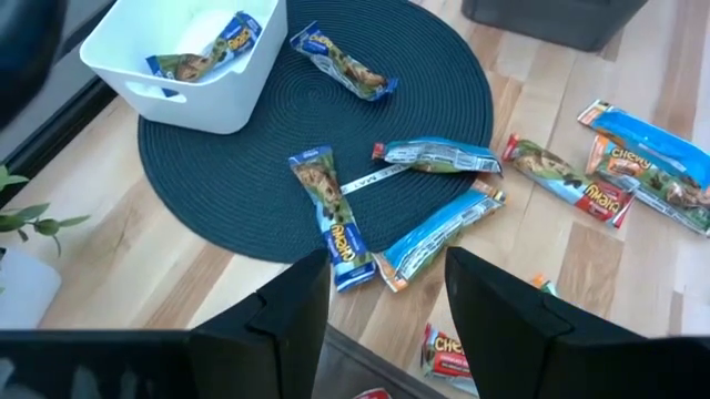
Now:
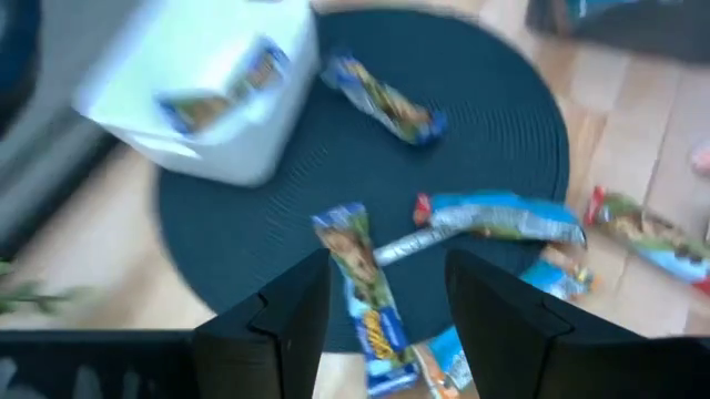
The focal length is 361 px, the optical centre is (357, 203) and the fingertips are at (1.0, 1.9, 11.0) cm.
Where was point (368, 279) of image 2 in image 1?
[335, 202]
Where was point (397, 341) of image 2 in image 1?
[359, 248]
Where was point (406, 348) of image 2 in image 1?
[366, 253]
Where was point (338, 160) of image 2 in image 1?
[307, 114]
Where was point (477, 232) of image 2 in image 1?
[421, 167]
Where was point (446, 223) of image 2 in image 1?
[397, 158]
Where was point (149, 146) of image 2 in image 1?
[137, 93]
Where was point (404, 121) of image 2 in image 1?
[362, 82]
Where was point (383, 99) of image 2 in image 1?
[345, 64]
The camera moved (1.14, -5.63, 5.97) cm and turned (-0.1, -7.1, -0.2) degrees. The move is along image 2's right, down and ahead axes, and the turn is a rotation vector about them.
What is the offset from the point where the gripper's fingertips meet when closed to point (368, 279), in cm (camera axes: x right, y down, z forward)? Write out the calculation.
In image 1: (335, 202)
Lens distortion: small
Without the rotation = (335, 202) rotated by (0.1, 7.1, 0.2) degrees = (380, 201)
Shift in y = 201 - 279 = -78 px
Pixels from centre = 201 - 203 = -2 px
Depth = (focal length · move down - pixels from centre · move ahead) / shift = (361 · (-5.63) - (-2) · 5.97) / (-78) = (-2032.43 - (-11.94)) / (-78) = -2020.49 / (-78) = 25.9 cm
Right of the camera = (x - centre x) · depth / focal length = (368 - 357) · 25.9 / 361 = 0.8 cm
Down from the camera = (y - centre y) · depth / focal length = (279 - 203) · 25.9 / 361 = 5.5 cm
Offset = (right, down, depth) - fingertips = (0.8, 5.5, 25.9) - (1.0, 1.9, 11.0) = (-0.2, 3.6, 14.9) cm
Between the fingers? no
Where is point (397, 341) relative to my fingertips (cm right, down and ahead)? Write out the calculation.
In image 1: (359, 248)
Lens distortion: small
Without the rotation = (359, 248) rotated by (0.1, 7.1, 0.2) degrees = (404, 248)
Shift in y = 248 - 341 = -93 px
Pixels from centre = 248 - 203 = 45 px
Depth = (focal length · move down - pixels from centre · move ahead) / shift = (361 · (-5.63) - 45 · 5.97) / (-93) = (-2032.43 - 268.65) / (-93) = -2301.08 / (-93) = 24.7 cm
Right of the camera ≈ 2.8 cm
Down from the camera ≈ 9.6 cm
Offset = (right, down, depth) - fingertips = (2.8, 9.6, 24.7) - (1.0, 1.9, 11.0) = (1.8, 7.7, 13.7) cm
Between the fingers? no
